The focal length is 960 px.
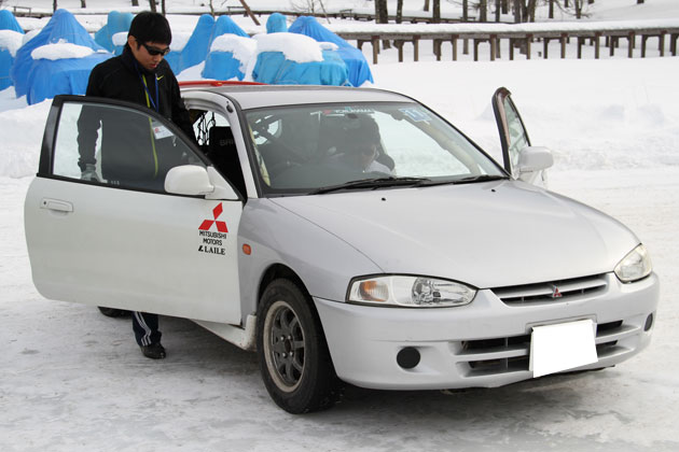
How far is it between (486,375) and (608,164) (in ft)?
30.5

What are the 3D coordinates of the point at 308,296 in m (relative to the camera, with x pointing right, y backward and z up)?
(-0.13, -4.23, -0.31)

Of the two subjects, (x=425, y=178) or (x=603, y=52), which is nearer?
(x=425, y=178)

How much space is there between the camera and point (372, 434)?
416cm

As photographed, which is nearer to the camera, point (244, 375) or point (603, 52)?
point (244, 375)

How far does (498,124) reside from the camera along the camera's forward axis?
6.53m

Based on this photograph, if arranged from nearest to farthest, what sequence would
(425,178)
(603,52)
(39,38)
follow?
(425,178) → (39,38) → (603,52)

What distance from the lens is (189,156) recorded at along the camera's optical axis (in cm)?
511

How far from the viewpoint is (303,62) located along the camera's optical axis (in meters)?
17.0

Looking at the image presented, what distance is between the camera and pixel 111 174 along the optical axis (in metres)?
5.28

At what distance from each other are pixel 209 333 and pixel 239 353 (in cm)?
52

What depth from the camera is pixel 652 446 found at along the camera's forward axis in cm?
393

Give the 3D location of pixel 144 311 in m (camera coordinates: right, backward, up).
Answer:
(-1.04, -5.18, -0.46)

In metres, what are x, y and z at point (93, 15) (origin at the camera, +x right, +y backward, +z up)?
(-13.35, -52.28, 11.42)

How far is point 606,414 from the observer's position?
431 cm

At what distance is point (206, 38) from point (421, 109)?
51.3ft

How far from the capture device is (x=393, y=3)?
7831 cm

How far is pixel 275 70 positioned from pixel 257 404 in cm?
1313

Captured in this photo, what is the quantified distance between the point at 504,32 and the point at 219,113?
75.2ft

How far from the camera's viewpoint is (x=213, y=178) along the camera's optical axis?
192 inches

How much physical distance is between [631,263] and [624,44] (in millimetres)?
50577

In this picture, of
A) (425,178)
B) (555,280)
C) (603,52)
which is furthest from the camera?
(603,52)

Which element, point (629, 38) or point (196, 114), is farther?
point (629, 38)
